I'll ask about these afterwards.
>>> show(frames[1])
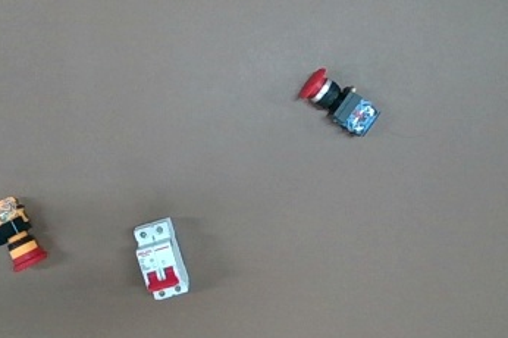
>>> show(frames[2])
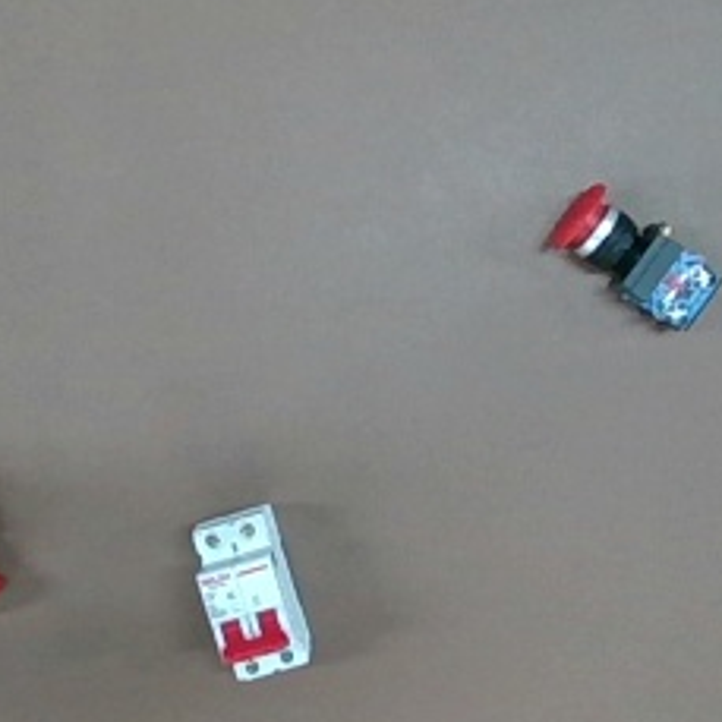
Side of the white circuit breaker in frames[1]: left.
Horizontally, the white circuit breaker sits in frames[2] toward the left.
